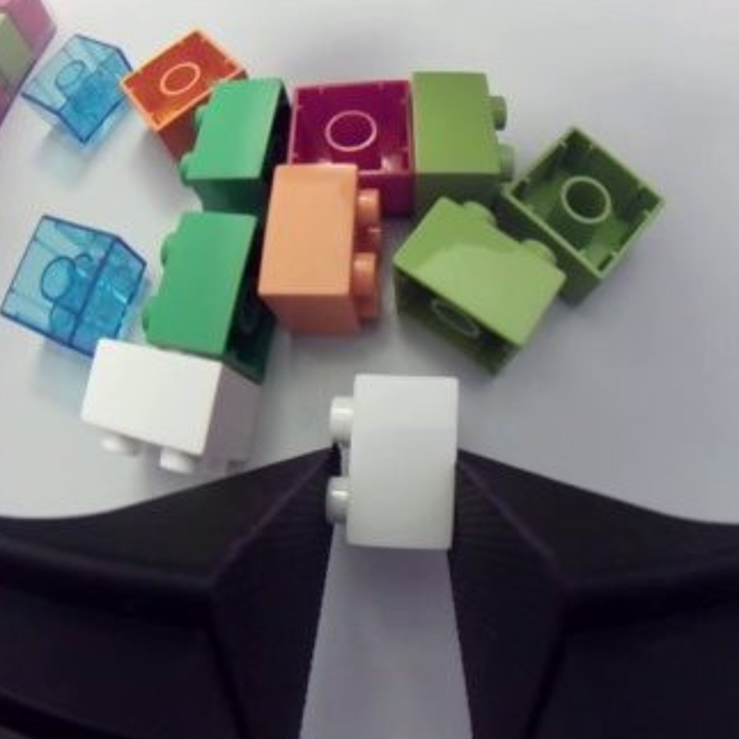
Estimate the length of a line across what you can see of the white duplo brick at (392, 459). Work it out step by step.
Actual span ≈ 3.1 cm
Opposite edges: (390, 548), (395, 376)
Span in pixels = √((395 - 390)² + (548 - 376)²) = 172 px
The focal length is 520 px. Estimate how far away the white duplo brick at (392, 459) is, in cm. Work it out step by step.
Distance = focal length × actual span / span in pixels = 520 × 3.1 / 172 = 9.4 cm
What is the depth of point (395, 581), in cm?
11.5
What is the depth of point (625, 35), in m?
0.163
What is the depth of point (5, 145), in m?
0.163
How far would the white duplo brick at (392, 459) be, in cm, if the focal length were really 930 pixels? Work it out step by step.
Distance = focal length × actual span / span in pixels = 930 × 3.1 / 172 = 16.8 cm
